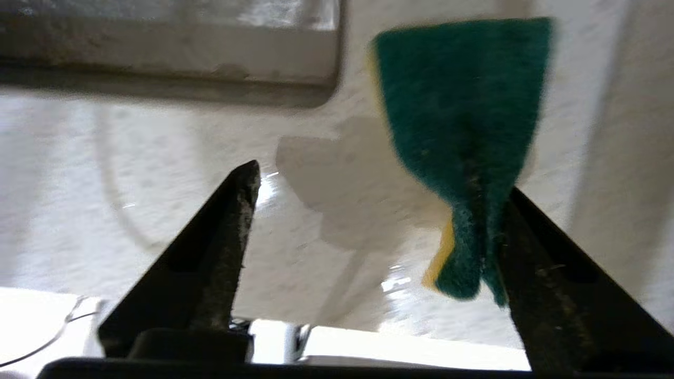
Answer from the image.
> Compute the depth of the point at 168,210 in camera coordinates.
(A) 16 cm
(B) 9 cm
A
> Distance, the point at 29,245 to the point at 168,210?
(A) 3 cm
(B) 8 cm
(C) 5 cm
B
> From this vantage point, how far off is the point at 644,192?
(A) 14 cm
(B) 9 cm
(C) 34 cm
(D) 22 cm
A
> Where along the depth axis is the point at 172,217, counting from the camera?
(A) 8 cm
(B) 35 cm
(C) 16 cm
C
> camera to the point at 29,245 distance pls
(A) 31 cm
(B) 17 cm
B
